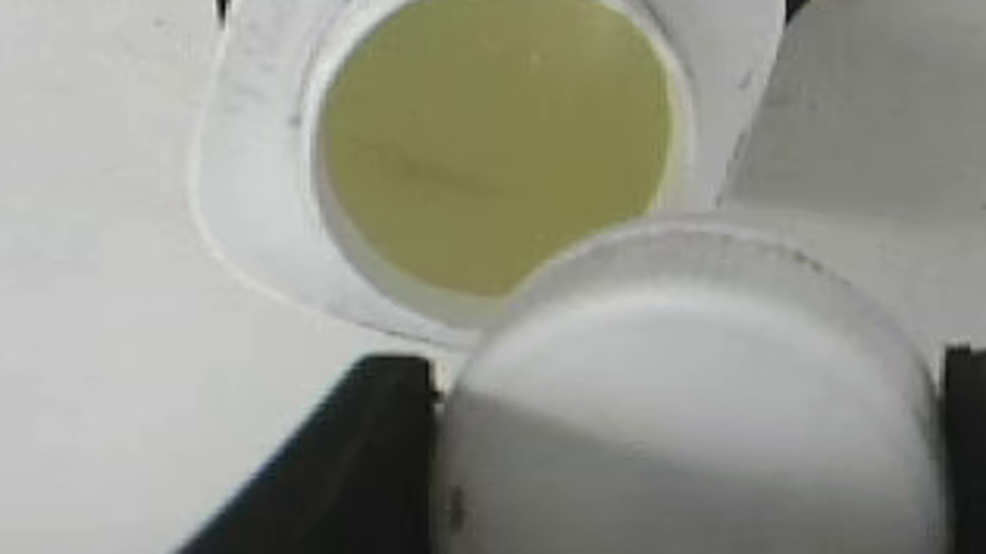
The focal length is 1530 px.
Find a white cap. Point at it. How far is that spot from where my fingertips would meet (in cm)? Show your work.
Where the fingertips would meet: at (693, 475), depth ≈ 12.1 cm
White cap: at (693, 486), depth ≈ 11.0 cm
Ahead = object depth − fingertip depth = 11.0 − 12.1 = -1.1 cm
Right of the fingertips ≈ 0.0 cm
Down from the fingertips ≈ -0.2 cm
Straight-line distance = √(ahead² + right² + down²) = √((-1.1)² + 0.0² + (-0.2)²) = 1.1 cm
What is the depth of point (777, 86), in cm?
27.8
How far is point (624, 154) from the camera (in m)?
0.153
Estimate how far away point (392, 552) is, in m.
0.101
